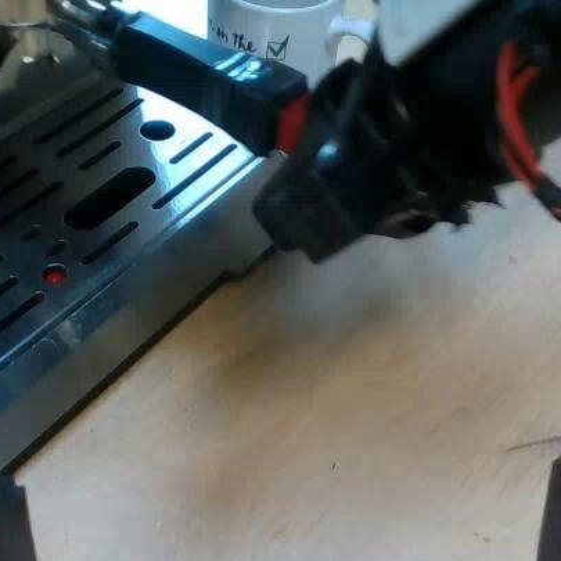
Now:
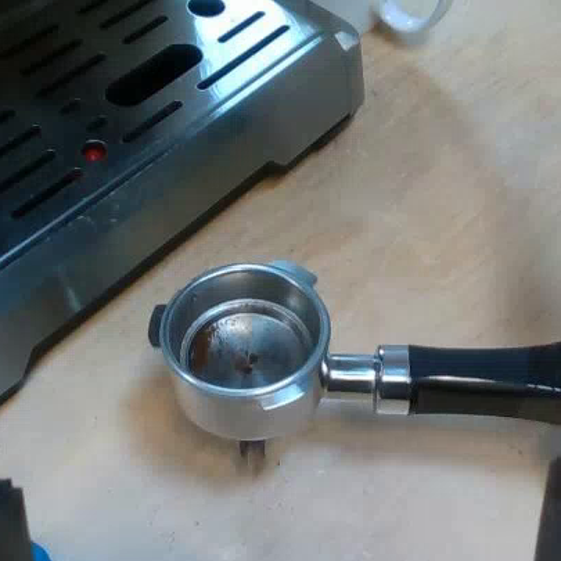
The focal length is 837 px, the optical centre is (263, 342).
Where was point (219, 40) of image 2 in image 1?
[171, 162]
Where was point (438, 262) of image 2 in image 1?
[393, 356]
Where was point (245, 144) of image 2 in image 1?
[201, 257]
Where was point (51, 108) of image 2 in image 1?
[13, 236]
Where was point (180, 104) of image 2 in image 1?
[136, 224]
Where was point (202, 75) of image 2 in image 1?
[156, 195]
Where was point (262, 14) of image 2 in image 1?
[210, 135]
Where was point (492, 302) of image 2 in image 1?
[448, 392]
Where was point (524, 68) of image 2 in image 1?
hidden
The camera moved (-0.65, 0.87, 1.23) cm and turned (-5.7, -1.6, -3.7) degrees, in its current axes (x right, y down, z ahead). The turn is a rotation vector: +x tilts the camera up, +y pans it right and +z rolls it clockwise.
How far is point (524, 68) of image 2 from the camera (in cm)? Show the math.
Same point in image 1: hidden, so can't triangulate
Depth by eye ~ 51.0 cm
